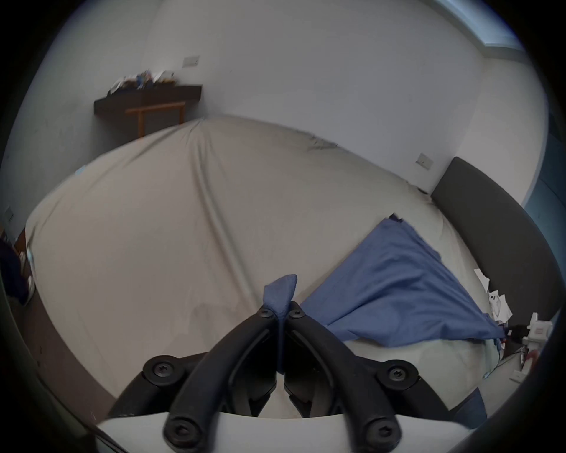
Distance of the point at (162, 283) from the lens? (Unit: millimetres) 178 millimetres
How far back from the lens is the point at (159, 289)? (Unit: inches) 6.7 inches
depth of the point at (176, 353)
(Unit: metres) 0.125 metres
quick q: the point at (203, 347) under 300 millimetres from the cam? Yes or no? Yes
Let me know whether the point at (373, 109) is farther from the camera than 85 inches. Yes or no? No
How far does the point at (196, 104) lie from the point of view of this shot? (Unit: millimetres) 1094 millimetres
